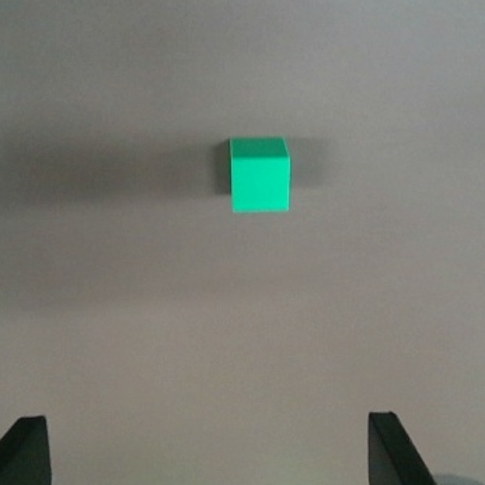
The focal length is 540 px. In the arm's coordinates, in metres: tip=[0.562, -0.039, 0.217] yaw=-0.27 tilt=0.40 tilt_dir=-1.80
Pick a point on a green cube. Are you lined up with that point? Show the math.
Green cube: pixel (260, 159)
Where the gripper would land: (219, 152)
Gap right in the picture ≈ 0.024 m
Gap up in the picture ≈ 0.010 m
Picture right, in the arm's axes = (cos(yaw), sin(yaw)) = (cos(-0.27), sin(-0.27)) = (0.964, -0.267)
Picture up, in the arm's axes = (-sin(yaw), cos(yaw)) = (0.267, 0.964)
Move = gap right × picture right + gap up × picture up = 0.024 × (0.964, -0.267) + 0.010 × (0.267, 0.964) = (0.026, 0.003) m
Target = tip + move = (0.562, -0.039) + (0.026, 0.003) = (0.588, -0.036) m
Distance to move = √(0.026² + 0.003²) = 0.026 m
Lined up (within 0.02 m)? 0.026 ≥ 0.02, so no
